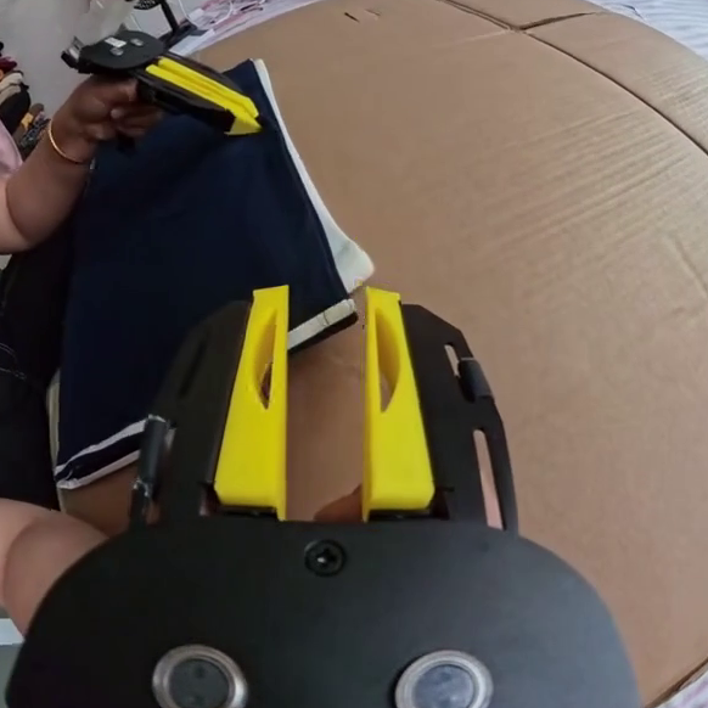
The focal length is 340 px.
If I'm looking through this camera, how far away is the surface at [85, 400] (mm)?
317 mm
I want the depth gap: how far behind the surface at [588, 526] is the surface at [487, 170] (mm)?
124 mm
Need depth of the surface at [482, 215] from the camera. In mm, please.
303 mm
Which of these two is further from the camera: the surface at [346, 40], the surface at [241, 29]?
the surface at [241, 29]
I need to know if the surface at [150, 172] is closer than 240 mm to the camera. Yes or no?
no
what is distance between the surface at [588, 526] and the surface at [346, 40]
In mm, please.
845 mm
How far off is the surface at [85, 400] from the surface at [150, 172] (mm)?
383 mm
